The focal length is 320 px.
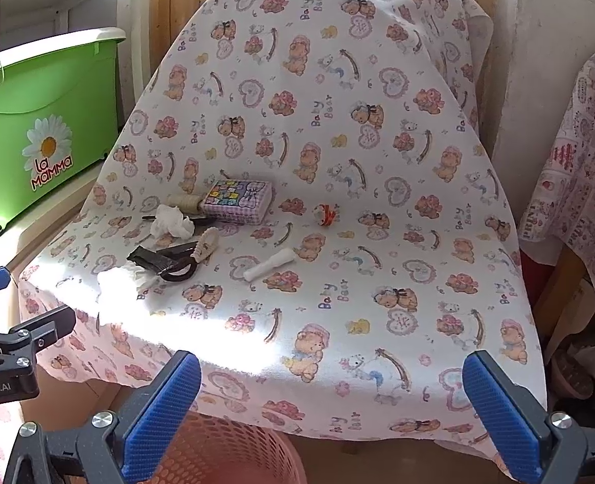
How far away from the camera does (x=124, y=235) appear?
353mm

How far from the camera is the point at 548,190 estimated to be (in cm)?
34.1

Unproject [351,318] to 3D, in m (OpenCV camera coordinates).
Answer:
(0.042, 0.060, 0.238)

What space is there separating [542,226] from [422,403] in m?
0.36

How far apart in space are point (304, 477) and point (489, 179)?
0.42 meters

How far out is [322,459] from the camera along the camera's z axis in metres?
0.48

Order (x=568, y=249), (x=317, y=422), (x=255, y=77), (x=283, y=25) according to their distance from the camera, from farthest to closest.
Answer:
(x=568, y=249), (x=255, y=77), (x=283, y=25), (x=317, y=422)

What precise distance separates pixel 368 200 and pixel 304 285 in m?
0.15

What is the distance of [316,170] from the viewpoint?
0.37 m

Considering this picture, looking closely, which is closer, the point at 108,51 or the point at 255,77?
the point at 255,77

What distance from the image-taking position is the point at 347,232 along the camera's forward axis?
1.125ft

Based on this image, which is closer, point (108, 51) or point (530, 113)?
point (530, 113)

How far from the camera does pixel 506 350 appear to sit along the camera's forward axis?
0.642ft

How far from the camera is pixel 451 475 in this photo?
412 mm

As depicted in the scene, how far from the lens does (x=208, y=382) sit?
21.8 centimetres

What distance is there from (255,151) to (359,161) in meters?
0.13

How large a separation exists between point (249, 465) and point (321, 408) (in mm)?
407

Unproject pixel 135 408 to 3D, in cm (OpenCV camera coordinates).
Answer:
(-4.7, 4.5, 7.1)

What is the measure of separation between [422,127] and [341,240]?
161 mm

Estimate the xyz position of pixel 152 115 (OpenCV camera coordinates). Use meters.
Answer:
(-0.198, -0.171, 0.368)

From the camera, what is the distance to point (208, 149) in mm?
393

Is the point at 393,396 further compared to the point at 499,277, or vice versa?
the point at 499,277

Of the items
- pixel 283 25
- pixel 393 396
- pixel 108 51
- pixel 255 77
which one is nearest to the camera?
pixel 393 396
